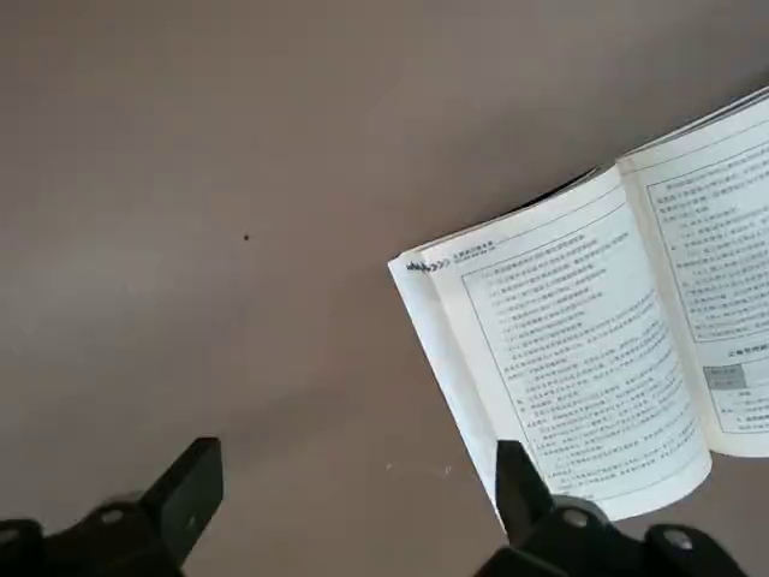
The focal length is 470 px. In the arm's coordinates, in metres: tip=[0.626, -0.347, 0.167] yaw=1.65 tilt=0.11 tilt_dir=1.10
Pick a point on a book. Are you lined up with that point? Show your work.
Book: at (591, 323)
Where the gripper would land: (355, 323)
Error right in the picture ≈ 0.149 m
Error up in the picture ≈ 0.005 m
Picture right, in the arm's axes = (cos(yaw), sin(yaw)) = (cos(1.65), sin(1.65)) = (-0.079, 0.997)
Picture up, in the arm's axes = (-sin(yaw), cos(yaw)) = (-0.997, -0.079)
Move = error right × picture right + error up × picture up = 0.149 × (-0.079, 0.997) + 0.005 × (-0.997, -0.079) = (-0.017, 0.148) m
Target = tip + move = (0.626, -0.347) + (-0.017, 0.148) = (0.609, -0.199) m
Distance to move = √((-0.017)² + 0.148²) = 0.149 m
Lined up (within 0.02 m)? 0.149 ≥ 0.02, so no
